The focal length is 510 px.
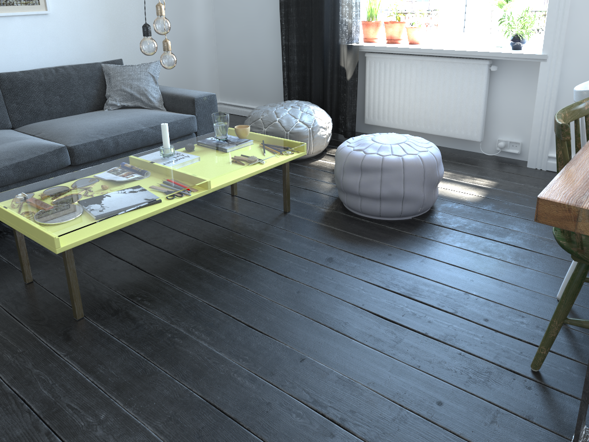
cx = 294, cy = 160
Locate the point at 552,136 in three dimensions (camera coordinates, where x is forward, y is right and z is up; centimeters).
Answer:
(337, 172, 16)

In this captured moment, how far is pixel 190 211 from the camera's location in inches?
114

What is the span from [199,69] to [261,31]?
78cm

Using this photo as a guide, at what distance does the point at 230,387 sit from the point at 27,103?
8.81 feet

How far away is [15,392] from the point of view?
160 centimetres

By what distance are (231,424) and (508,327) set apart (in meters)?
1.05

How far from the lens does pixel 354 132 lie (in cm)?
422

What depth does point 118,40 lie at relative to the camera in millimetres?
4335

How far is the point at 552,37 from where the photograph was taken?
3196 millimetres

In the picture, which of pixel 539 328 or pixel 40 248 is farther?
pixel 40 248

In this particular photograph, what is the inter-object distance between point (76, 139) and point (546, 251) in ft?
8.62

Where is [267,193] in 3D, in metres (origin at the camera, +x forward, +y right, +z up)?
(3.14, -0.17, -0.20)

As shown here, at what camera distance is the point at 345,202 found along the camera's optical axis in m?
2.84

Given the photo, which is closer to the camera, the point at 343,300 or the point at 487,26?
the point at 343,300

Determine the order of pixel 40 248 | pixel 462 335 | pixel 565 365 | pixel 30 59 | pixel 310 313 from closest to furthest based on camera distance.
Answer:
1. pixel 565 365
2. pixel 462 335
3. pixel 310 313
4. pixel 40 248
5. pixel 30 59

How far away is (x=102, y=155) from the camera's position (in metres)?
3.10

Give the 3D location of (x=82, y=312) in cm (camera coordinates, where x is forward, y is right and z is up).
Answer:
(195, -81, -58)

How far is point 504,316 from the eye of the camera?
191cm

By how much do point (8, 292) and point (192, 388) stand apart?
106 cm

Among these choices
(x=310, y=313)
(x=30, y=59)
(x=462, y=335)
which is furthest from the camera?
(x=30, y=59)

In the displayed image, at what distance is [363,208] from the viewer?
2742 millimetres

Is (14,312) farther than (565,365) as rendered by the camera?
Yes

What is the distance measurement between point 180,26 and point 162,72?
480mm
